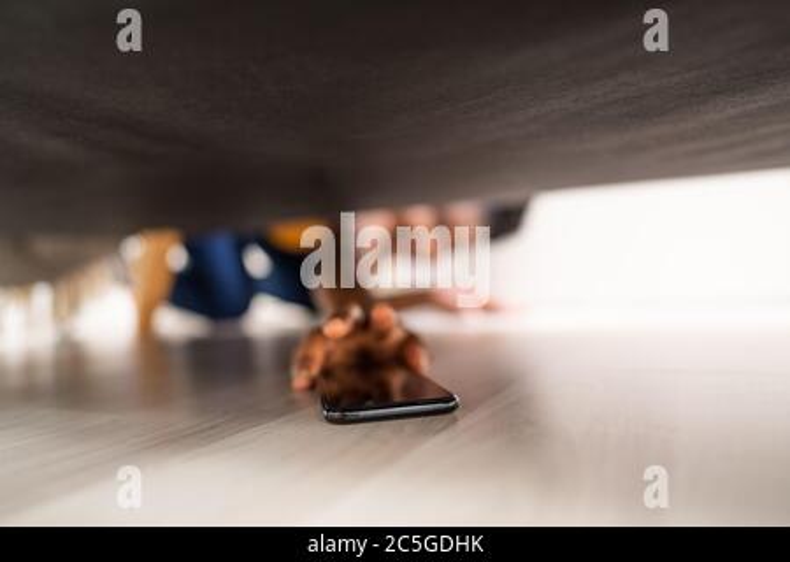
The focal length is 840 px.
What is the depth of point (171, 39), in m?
0.370
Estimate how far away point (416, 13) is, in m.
0.361
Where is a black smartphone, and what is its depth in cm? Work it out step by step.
Location: (381, 396)
Opposite edges: (320, 392), (457, 397)
Size in the image = sqrt((457 - 320)**2 + (397 - 392)**2) = 137 px
True size ~ 7.5 cm
Distance = focal length * true size / size in the image = 840 * 7.5 / 137 = 46.0 cm
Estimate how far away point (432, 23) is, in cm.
36.5
